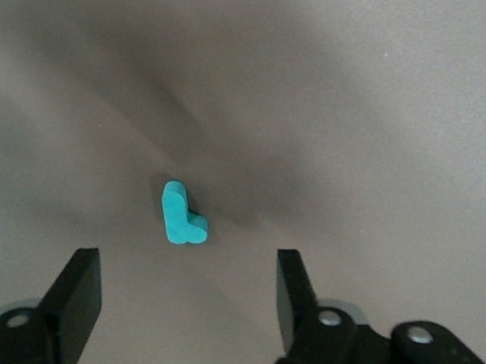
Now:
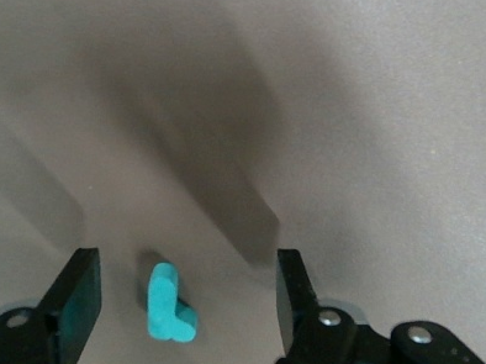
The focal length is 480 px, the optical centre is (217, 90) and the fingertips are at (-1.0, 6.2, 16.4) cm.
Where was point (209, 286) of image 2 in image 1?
[215, 196]
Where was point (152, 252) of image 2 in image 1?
[162, 173]
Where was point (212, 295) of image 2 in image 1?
[219, 204]
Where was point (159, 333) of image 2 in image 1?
[177, 238]
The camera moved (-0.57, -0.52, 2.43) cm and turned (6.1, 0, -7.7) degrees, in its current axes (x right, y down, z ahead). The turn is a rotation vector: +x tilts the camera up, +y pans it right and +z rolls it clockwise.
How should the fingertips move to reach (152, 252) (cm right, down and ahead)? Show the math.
Match in image 1: (162, 173)
Lens distortion: small
Without the rotation = (162, 173) rotated by (-6.1, 0, 7.7) degrees = (146, 218)
Disparity in y = 218 - 252 = -34 px
Pixels from centre = 218 - 90 = 128 px
Depth = (focal length · move down - pixels from centre · move ahead) / disparity = (480 · (-0.52) - 128 · 2.43) / (-34) = (-249.6 - 311.04) / (-34) = -560.64 / (-34) = 16.5 cm
Right of the camera = (x - centre x) · depth / focal length = (152 - 217) · 16.5 / 480 = -2.2 cm
Down from the camera = (y - centre y) · depth / focal length = (252 - 90) · 16.5 / 480 = 5.6 cm
From the fingertips = (right, down, depth) - fingertips = (-2.2, 5.6, 16.5) - (-1.0, 6.2, 16.4) = (-1.2, -0.6, 0.1) cm
If I closed now, would that point be between the fingertips? yes
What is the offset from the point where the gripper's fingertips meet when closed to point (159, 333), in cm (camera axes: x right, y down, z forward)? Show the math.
Match in image 1: (177, 238)
Lens distortion: small
Without the rotation = (177, 238) rotated by (-6.1, 0, 7.7) degrees = (152, 289)
Disparity in y = 289 - 333 = -44 px
Pixels from centre = 289 - 90 = 199 px
Depth = (focal length · move down - pixels from centre · move ahead) / disparity = (480 · (-0.52) - 199 · 2.43) / (-44) = (-249.6 - 483.57) / (-44) = -733.17 / (-44) = 16.7 cm
Right of the camera = (x - centre x) · depth / focal length = (159 - 217) · 16.7 / 480 = -2.0 cm
Down from the camera = (y - centre y) · depth / focal length = (333 - 90) · 16.7 / 480 = 8.5 cm
From the fingertips = (right, down, depth) - fingertips = (-2.0, 8.5, 16.7) - (-1.0, 6.2, 16.4) = (-1.0, 2.3, 0.3) cm
If I closed now, would that point be between the fingertips? no
